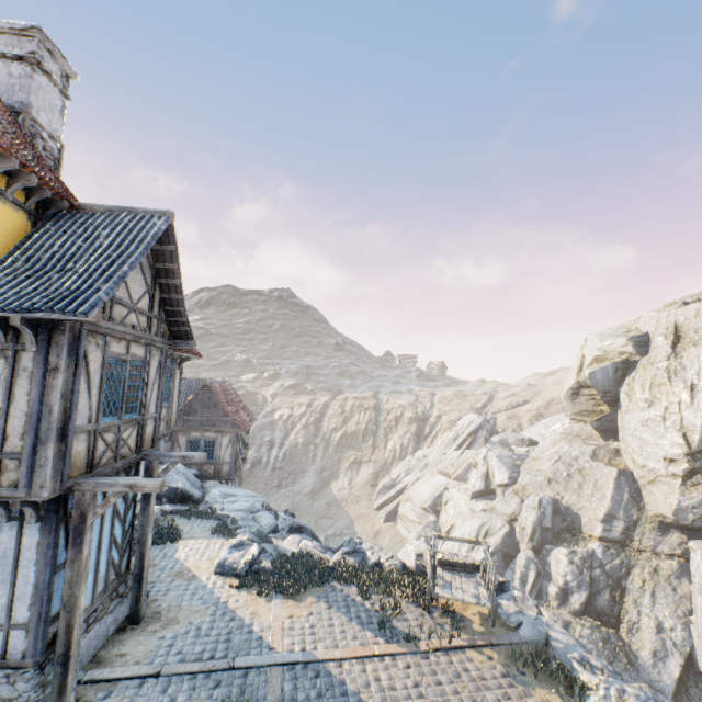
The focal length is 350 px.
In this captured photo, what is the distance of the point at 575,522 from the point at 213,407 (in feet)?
85.8

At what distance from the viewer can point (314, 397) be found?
222ft

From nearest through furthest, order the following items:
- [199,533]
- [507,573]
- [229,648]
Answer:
[229,648]
[199,533]
[507,573]

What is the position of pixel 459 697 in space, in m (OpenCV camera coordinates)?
(2.15, 6.90, 7.00)

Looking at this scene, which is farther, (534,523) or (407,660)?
(534,523)

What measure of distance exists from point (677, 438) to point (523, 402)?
38.6 meters

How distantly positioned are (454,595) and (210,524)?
1043cm

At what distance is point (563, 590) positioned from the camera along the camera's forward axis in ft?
72.2

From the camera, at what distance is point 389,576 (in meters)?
10.9

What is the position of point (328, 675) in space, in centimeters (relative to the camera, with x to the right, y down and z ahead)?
(-47, 682, 738)

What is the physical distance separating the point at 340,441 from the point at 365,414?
8518 mm

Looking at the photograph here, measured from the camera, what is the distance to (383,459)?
1911 inches

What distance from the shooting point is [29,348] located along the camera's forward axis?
19.6ft

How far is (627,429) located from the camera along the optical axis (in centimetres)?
2481

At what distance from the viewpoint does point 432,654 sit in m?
8.09

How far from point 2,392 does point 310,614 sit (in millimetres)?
8605

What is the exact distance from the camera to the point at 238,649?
796cm

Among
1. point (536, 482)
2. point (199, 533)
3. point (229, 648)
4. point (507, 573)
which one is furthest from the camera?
point (536, 482)

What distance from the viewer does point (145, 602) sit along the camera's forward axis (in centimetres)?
887

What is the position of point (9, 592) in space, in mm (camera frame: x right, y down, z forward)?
(-5947, 4210, 6109)

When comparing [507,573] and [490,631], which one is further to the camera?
[507,573]

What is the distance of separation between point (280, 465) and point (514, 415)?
1358 inches

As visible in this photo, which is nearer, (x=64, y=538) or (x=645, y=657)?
(x=64, y=538)
